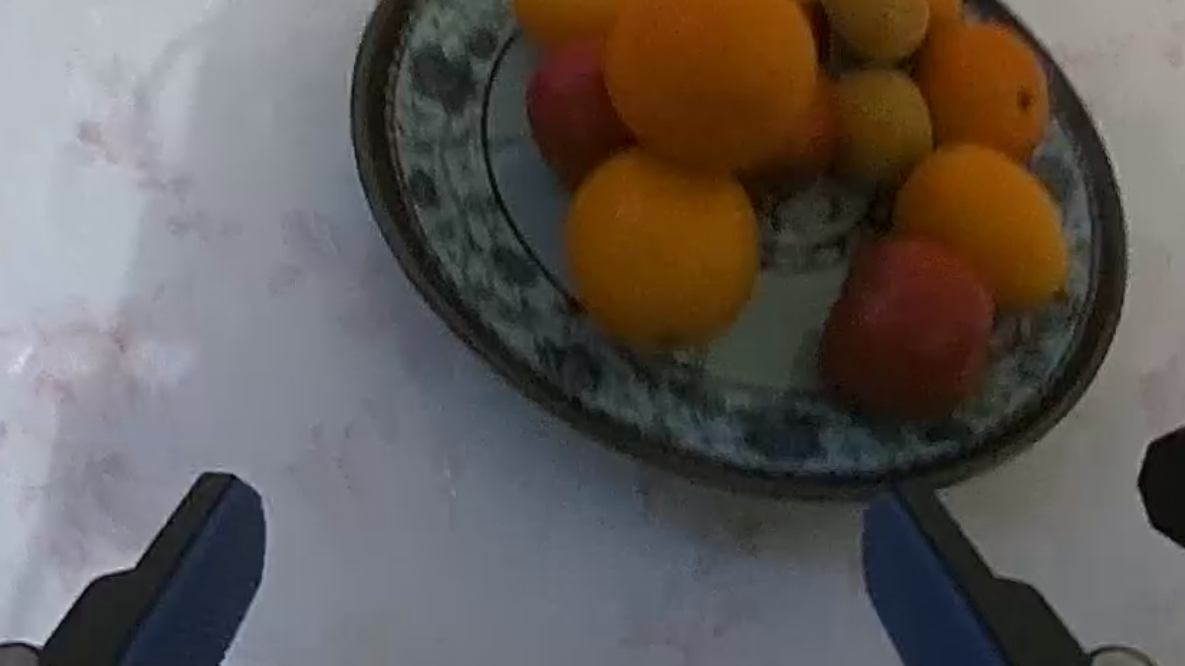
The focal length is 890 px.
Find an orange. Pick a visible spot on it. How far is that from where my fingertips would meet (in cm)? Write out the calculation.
Where the fingertips would meet: at (558, 481), depth ≈ 13.1 cm
Orange: at (655, 236), depth ≈ 14.4 cm
Ahead = object depth − fingertip depth = 14.4 − 13.1 = 1.3 cm
Right of the fingertips ≈ 1.6 cm
Down from the fingertips ≈ -3.7 cm
Total distance = √(ahead² + right² + down²) = √(1.3² + 1.6² + (-3.7)²) = 4.2 cm
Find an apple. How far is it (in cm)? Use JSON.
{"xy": [902, 347], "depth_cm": 14.0}
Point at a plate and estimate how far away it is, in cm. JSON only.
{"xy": [463, 197], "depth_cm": 17.2}
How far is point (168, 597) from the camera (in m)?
0.083
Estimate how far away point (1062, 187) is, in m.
0.188
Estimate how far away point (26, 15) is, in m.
0.203
